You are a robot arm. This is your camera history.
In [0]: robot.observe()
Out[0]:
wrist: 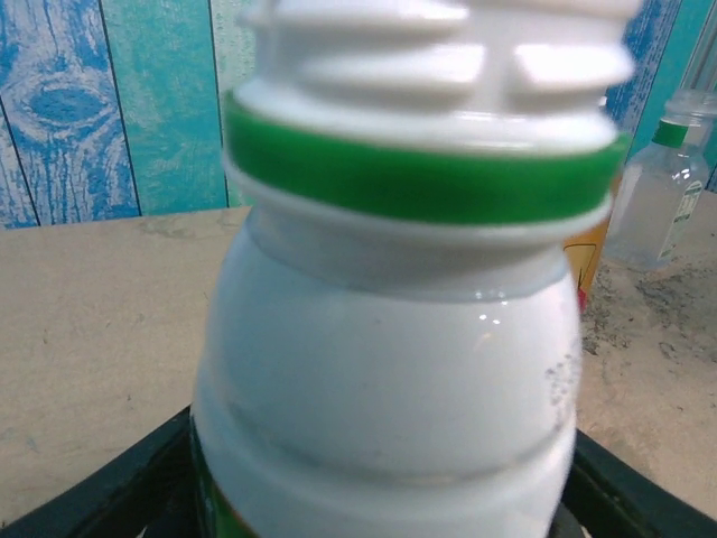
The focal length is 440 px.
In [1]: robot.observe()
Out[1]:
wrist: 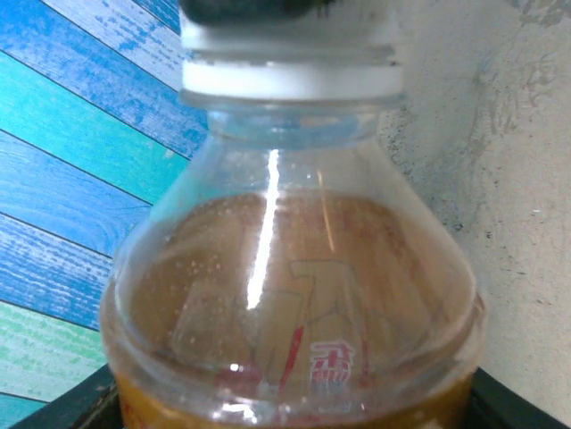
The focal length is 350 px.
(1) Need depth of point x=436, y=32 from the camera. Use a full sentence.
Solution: From where the picture was taken, point x=436, y=32 is about 43.4 centimeters away.
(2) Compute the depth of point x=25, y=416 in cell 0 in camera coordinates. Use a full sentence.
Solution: Along the camera's viewing axis, point x=25, y=416 in cell 0 is 23.5 centimeters out.
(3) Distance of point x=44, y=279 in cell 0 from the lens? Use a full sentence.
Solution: The image puts point x=44, y=279 in cell 0 at a depth of 35.0 centimeters.
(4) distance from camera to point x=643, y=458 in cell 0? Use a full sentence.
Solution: The camera sees point x=643, y=458 in cell 0 at a depth of 23.4 centimeters.
